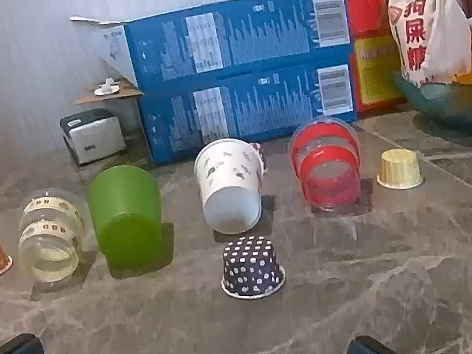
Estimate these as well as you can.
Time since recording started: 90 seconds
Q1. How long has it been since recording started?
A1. It has been 90 seconds since recording started.

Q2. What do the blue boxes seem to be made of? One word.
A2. Cardboard

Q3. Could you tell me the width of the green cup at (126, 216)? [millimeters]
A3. 61mm.

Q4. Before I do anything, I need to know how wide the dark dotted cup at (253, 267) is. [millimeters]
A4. 44mm.

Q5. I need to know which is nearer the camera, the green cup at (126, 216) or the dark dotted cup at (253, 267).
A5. The dark dotted cup.

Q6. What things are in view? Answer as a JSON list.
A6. ["green cup", "white patterned cup", "clear cups", "red cups", "dark dotted baking cup", "yellow baking cup", "blue boxes", "small silver and black object", "white bag with red writing", "dark green bowl"]

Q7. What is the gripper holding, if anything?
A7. The gripper doesn't appear to be holding anything.

